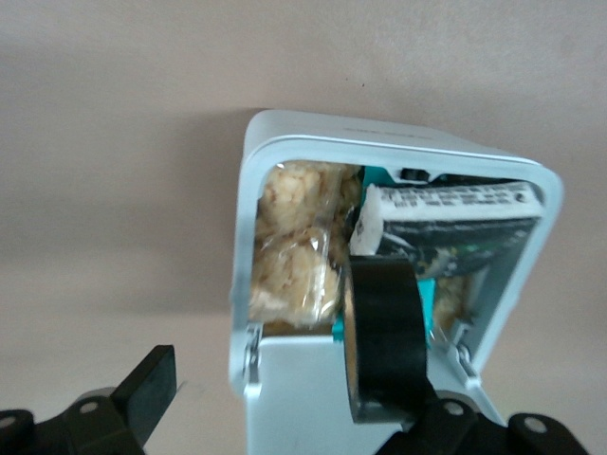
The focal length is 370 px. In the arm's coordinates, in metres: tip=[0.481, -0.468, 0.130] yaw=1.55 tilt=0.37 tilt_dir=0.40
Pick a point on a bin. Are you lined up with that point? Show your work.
Bin: pixel (248, 189)
Where the gripper would land: (276, 324)
Error right in the picture ≈ -0.009 m
Error up in the picture ≈ 0.080 m
Picture right, in the arm's axes = (cos(yaw), sin(yaw)) = (cos(1.55), sin(1.55)) = (0.021, 1.000)
Picture up, in the arm's axes = (-sin(yaw), cos(yaw)) = (-1.000, 0.021)
Move = error right × picture right + error up × picture up = -0.009 × (0.021, 1.000) + 0.080 × (-1.000, 0.021) = (-0.080, -0.007) m
Target = tip + move = (0.481, -0.468) + (-0.080, -0.007) = (0.401, -0.475) m
Distance to move = √((-0.080)² + (-0.007)²) = 0.080 m
Lined up (within 0.02 m)? 0.080 ≥ 0.02, so no
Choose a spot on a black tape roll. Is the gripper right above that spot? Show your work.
Black tape roll: pixel (384, 336)
Where the gripper would land: (276, 324)
Error right in the picture ≈ 0.029 m
Error up in the picture ≈ 0.049 m, after correcting for the viewing angle (in raw pixels, the point is below the landing spot)
Picture right, in the arm's axes = (cos(yaw), sin(yaw)) = (cos(1.55), sin(1.55)) = (0.021, 1.000)
Picture up, in the arm's axes = (-sin(yaw), cos(yaw)) = (-1.000, 0.021)
Move = error right × picture right + error up × picture up = 0.029 × (0.021, 1.000) + 0.049 × (-1.000, 0.021) = (-0.048, 0.030) m
Target = tip + move = (0.481, -0.468) + (-0.048, 0.030) = (0.433, -0.438) m
Distance to move = √((-0.048)² + 0.030²) = 0.057 m
Lined up (within 0.02 m)? 0.057 ≥ 0.02, so no
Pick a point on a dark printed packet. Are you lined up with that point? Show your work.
Dark printed packet: pixel (465, 228)
Where the gripper would land: (276, 324)
Error right in the picture ≈ 0.079 m
Error up in the picture ≈ 0.062 m
Picture right, in the arm's axes = (cos(yaw), sin(yaw)) = (cos(1.55), sin(1.55)) = (0.021, 1.000)
Picture up, in the arm's axes = (-sin(yaw), cos(yaw)) = (-1.000, 0.021)
Move = error right × picture right + error up × picture up = 0.079 × (0.021, 1.000) + 0.062 × (-1.000, 0.021) = (-0.060, 0.080) m
Target = tip + move = (0.481, -0.468) + (-0.060, 0.080) = (0.421, -0.388) m
Distance to move = √((-0.060)² + 0.080²) = 0.100 m
Lined up (within 0.02 m)? 0.100 ≥ 0.02, so no
